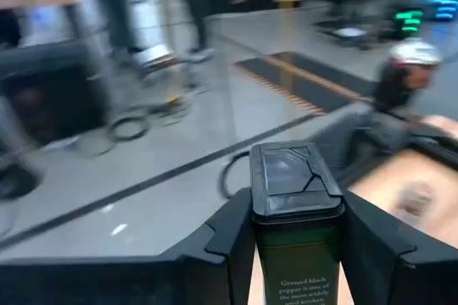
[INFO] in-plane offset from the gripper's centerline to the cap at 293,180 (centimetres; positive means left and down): +0.0, -1.3
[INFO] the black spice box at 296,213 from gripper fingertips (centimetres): 2.4
